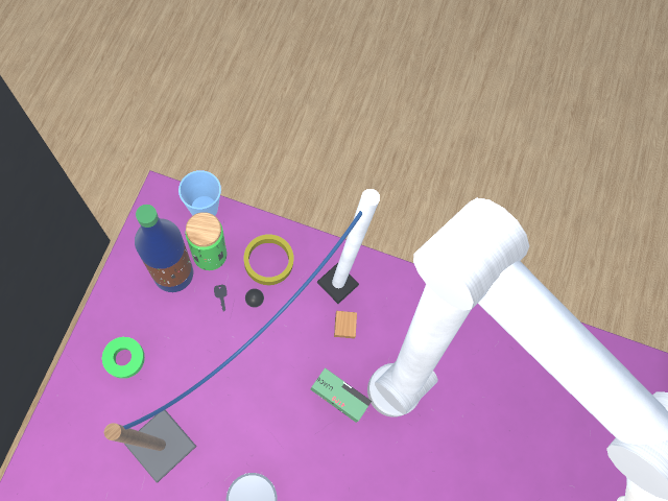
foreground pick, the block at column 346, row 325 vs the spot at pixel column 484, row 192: The block at column 346, row 325.
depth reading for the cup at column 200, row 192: 1.28 m.
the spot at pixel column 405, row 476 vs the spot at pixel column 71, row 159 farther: The spot at pixel column 71, row 159.
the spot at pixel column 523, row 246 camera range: 0.59 m.
